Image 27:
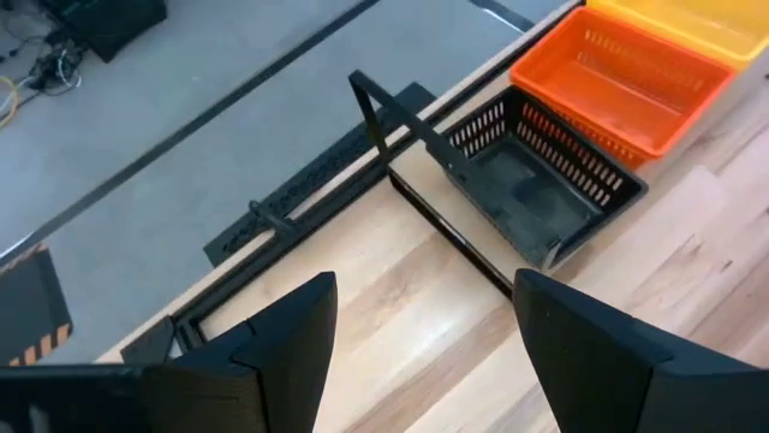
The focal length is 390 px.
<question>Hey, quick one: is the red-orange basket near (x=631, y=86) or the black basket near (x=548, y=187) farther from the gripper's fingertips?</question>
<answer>The red-orange basket.</answer>
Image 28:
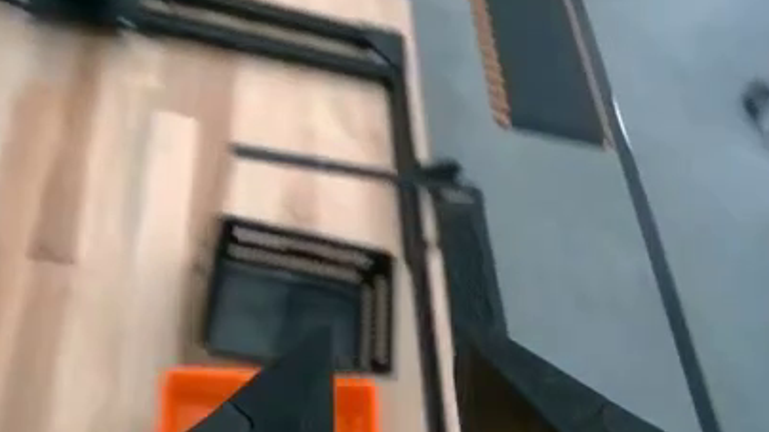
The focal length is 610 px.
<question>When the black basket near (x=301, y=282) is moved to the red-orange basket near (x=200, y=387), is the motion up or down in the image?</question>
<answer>Down.</answer>
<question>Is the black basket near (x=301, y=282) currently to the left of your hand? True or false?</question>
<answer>True.</answer>
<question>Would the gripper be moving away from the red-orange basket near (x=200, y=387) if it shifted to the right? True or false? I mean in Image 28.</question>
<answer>True.</answer>
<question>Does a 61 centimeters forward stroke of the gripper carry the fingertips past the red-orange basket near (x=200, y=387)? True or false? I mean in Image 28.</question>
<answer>True.</answer>
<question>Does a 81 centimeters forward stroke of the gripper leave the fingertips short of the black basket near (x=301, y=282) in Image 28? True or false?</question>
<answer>False.</answer>
